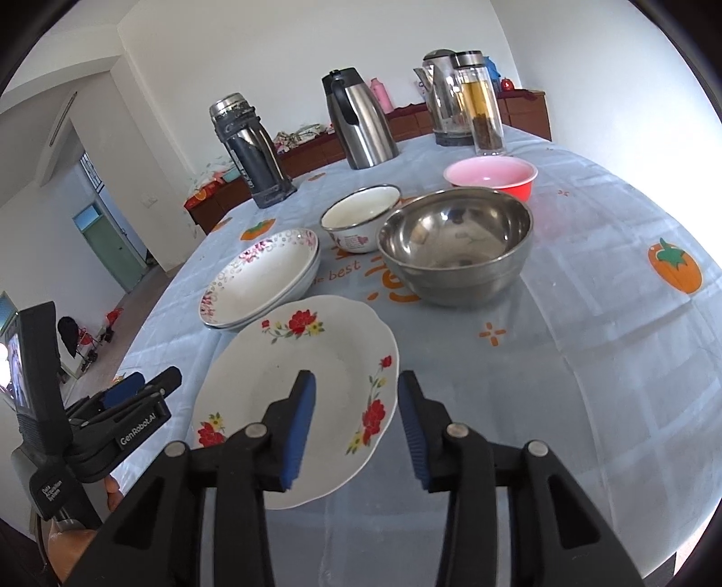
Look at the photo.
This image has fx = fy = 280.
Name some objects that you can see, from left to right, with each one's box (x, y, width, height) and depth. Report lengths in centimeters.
brown wooden cabinet: [189, 90, 362, 144]; 152.5 cm
white floral plate: [192, 295, 206, 214]; 20.8 cm
white floral plate: [199, 228, 120, 100]; 36.9 cm
black thermos bottle: [210, 93, 86, 116]; 52.2 cm
white enamel bowl: [319, 185, 82, 68]; 36.4 cm
stainless steel electric kettle: [322, 68, 76, 101]; 53.3 cm
pink bottle: [370, 78, 24, 36]; 181.3 cm
stainless steel bowl: [378, 187, 155, 119]; 22.4 cm
stainless steel electric kettle: [414, 49, 60, 97]; 48.2 cm
pink plastic bowl: [443, 156, 95, 45]; 27.4 cm
glass tea bottle: [454, 51, 52, 104]; 34.9 cm

